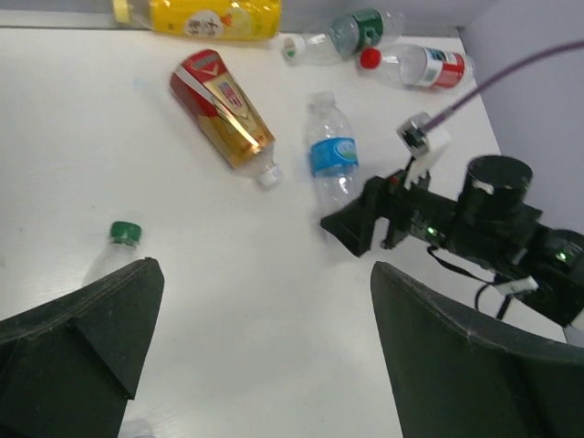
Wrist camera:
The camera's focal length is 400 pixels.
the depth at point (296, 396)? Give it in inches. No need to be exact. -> 20 in
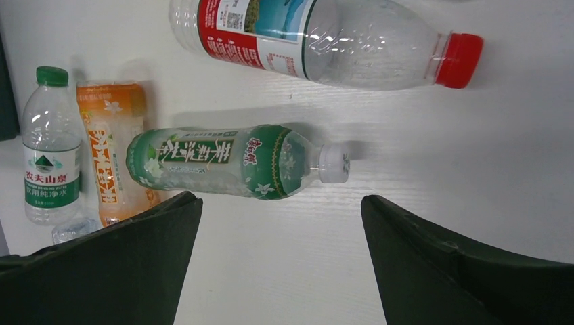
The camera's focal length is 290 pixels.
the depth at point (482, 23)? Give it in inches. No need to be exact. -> 8 in
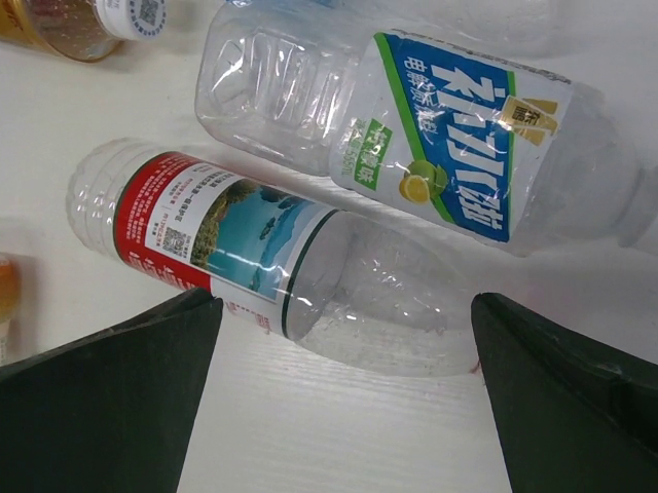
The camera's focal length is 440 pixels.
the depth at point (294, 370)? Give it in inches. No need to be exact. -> 10 in
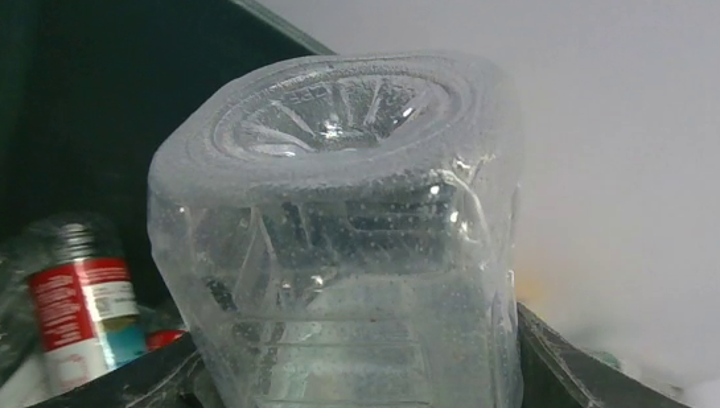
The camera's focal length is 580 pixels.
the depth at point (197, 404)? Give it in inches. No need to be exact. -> 4 in
